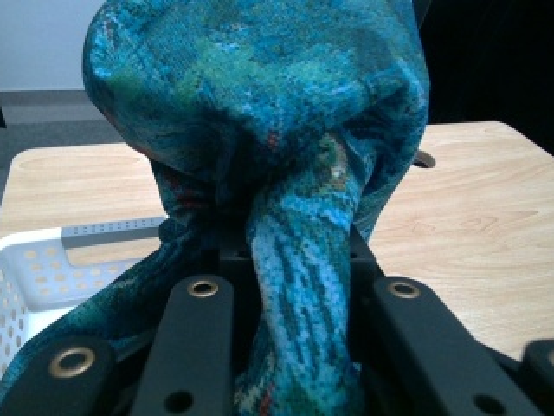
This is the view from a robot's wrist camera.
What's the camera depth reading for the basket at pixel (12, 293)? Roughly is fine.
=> approximately 268 mm
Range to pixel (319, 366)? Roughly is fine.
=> approximately 66 mm
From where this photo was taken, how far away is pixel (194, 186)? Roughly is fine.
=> approximately 103 mm
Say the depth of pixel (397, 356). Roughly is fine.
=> approximately 62 mm
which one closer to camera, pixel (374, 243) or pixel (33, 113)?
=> pixel (374, 243)
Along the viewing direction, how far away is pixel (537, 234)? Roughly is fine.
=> approximately 491 mm
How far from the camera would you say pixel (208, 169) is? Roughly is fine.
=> approximately 93 mm
